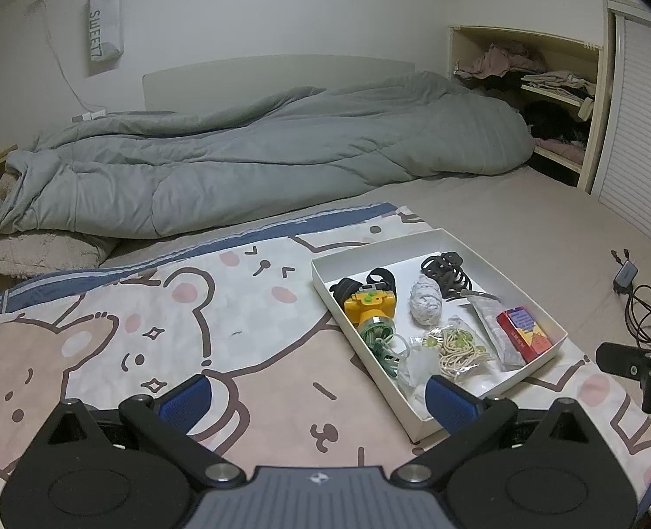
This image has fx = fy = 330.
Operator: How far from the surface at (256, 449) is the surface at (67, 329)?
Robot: 41.2cm
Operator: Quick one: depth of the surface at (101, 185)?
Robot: 59.9cm
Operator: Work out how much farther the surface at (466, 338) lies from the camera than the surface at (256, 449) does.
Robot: 9.2cm
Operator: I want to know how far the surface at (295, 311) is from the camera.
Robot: 49.1cm
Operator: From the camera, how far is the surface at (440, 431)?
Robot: 31.4cm
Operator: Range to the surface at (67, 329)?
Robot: 42.9cm
